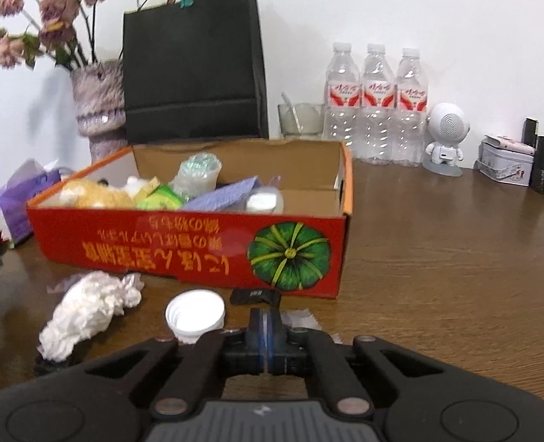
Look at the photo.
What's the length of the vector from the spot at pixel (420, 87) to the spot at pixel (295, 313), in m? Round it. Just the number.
0.46
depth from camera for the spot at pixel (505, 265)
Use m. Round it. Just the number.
0.25
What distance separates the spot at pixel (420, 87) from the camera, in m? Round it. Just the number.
0.46
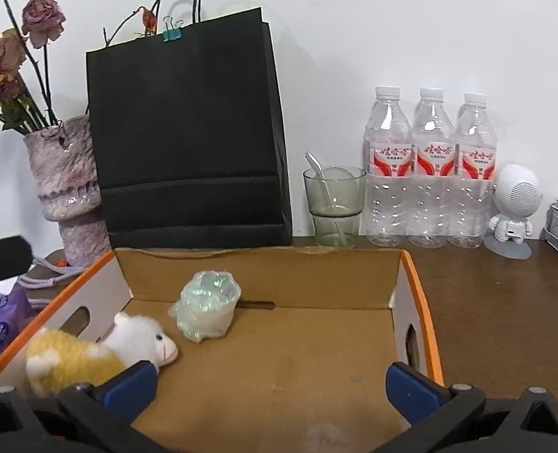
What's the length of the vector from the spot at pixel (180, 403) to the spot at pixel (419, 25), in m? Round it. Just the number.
0.53
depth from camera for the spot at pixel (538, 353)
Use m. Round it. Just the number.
0.26
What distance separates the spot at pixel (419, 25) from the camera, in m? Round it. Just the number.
0.40
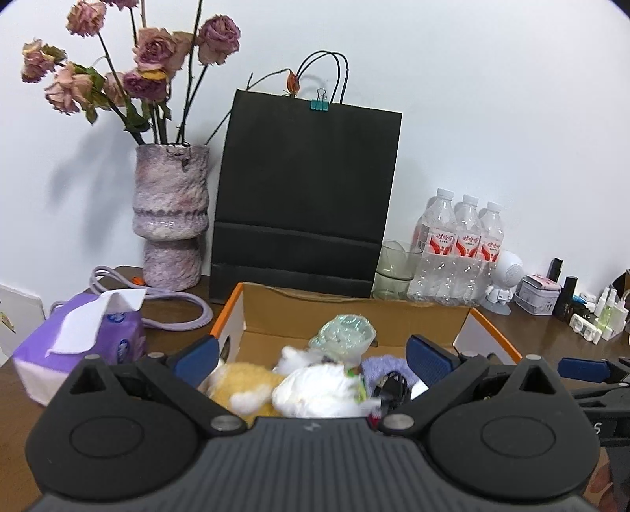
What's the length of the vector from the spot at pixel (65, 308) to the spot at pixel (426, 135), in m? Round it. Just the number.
0.61
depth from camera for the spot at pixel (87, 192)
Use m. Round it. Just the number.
0.48
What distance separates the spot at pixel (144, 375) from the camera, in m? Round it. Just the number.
0.08
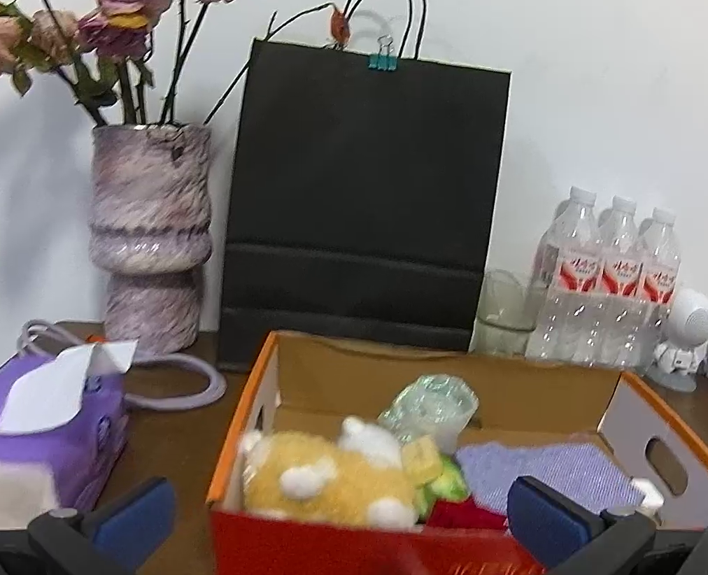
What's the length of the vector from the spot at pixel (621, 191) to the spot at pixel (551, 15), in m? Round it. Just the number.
0.24
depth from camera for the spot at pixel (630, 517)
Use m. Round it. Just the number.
0.08
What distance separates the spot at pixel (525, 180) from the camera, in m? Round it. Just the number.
0.59
